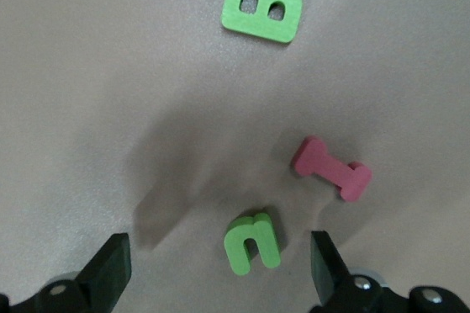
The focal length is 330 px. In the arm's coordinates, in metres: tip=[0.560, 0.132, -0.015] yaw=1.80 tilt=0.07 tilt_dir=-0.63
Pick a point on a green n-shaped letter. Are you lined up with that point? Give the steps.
Green n-shaped letter: pixel (267, 240)
Where the gripper would land: (220, 238)
Gap right in the image: about 0.024 m
Gap up in the image: about 0.009 m
Image right, in the arm's axes = (cos(yaw), sin(yaw)) = (cos(1.80), sin(1.80)) = (-0.227, 0.974)
Image up, in the arm's axes = (-sin(yaw), cos(yaw)) = (-0.974, -0.227)
Move = gap right * image right + gap up * image up = 0.024 * (-0.227, 0.974) + 0.009 * (-0.974, -0.227) = (-0.014, 0.021) m
New position = tip + move = (0.560, 0.132) + (-0.014, 0.021) = (0.546, 0.153) m
Distance to move = sqrt((-0.014)^2 + 0.021^2) = 0.025 m
Lined up (within 0.02 m)? 0.025 >= 0.02, so no
